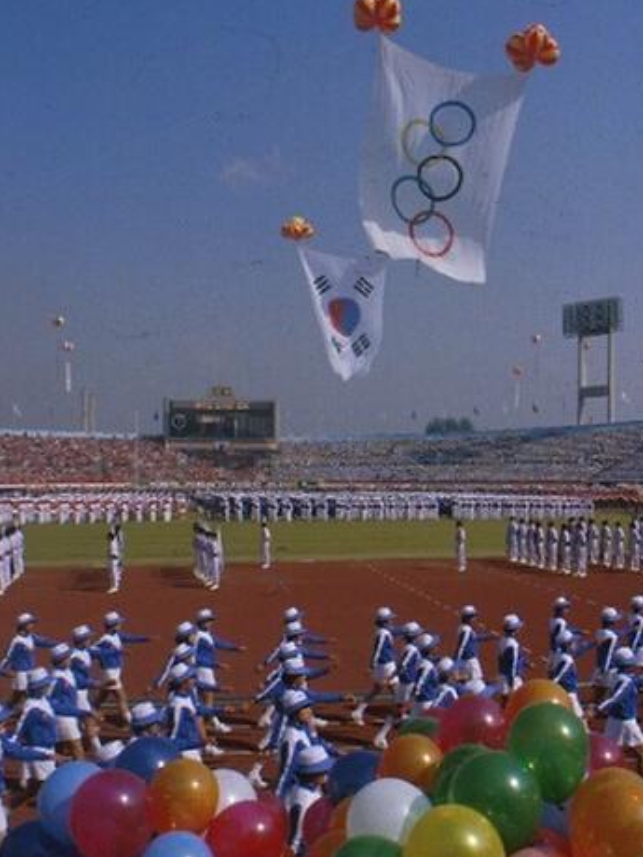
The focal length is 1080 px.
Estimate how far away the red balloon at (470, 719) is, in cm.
557.2
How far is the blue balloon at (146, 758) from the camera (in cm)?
573.0
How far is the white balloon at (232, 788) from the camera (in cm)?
555.7
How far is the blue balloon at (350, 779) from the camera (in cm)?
547.3
